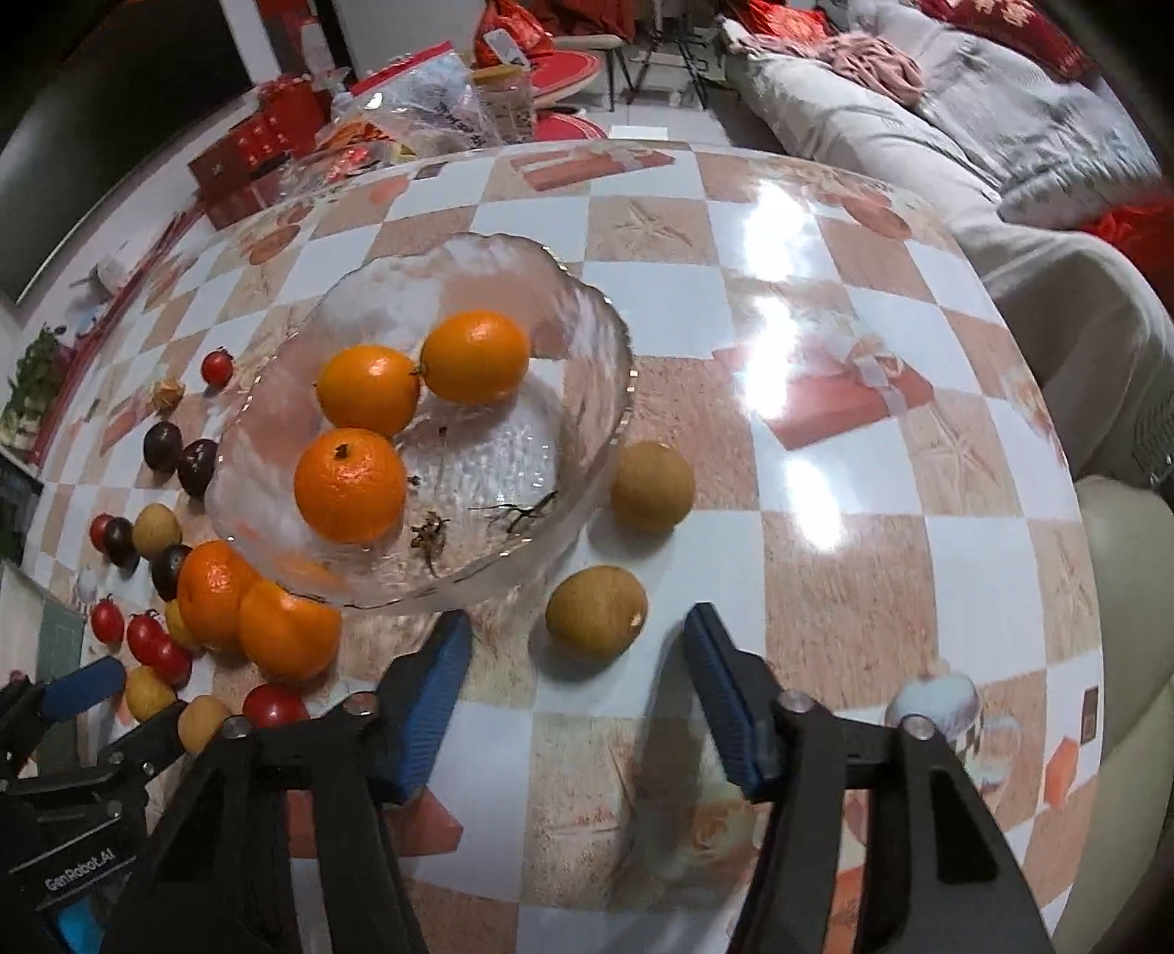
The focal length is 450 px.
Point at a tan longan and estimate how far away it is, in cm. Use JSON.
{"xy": [596, 611], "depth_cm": 10.7}
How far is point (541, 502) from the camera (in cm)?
14.2
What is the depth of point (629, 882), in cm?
9.4
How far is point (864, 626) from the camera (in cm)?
11.7
